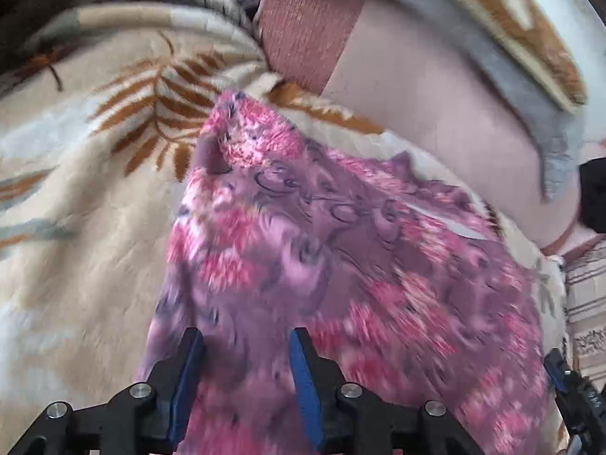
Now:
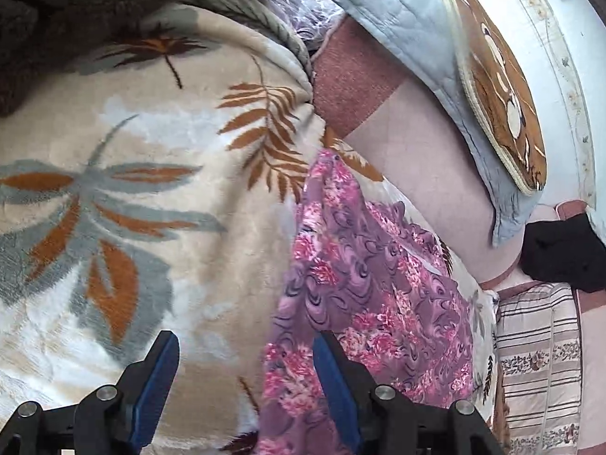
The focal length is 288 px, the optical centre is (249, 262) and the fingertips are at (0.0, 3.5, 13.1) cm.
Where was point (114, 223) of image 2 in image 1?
out of view
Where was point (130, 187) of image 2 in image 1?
out of view
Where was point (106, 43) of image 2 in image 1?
out of view
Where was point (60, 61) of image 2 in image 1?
out of view
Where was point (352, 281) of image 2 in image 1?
[286, 273]
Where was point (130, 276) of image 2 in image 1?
out of view
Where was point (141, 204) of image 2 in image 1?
out of view
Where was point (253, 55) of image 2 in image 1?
[160, 30]
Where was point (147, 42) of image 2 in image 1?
[33, 60]
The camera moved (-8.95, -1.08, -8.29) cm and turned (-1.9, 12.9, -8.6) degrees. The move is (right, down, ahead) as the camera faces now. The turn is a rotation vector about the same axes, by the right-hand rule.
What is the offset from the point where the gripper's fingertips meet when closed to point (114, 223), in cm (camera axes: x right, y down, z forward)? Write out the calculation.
Same point in image 1: out of view, so can't triangulate
Depth ≈ 14.0 cm
Right of the camera ≈ -7.1 cm
Down from the camera ≈ -2.1 cm
Offset = (right, down, depth) - fingertips = (-7.1, -2.1, 14.0) - (0.0, 3.5, 13.1) = (-7.1, -5.6, 0.9) cm
Between the fingers? no
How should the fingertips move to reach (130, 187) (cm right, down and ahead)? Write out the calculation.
Same point in image 1: out of view, so can't triangulate
Depth ≈ 15.0 cm
Right of the camera ≈ -6.7 cm
Down from the camera ≈ -4.2 cm
Offset = (right, down, depth) - fingertips = (-6.7, -4.2, 15.0) - (0.0, 3.5, 13.1) = (-6.7, -7.7, 1.9) cm
Between the fingers? no
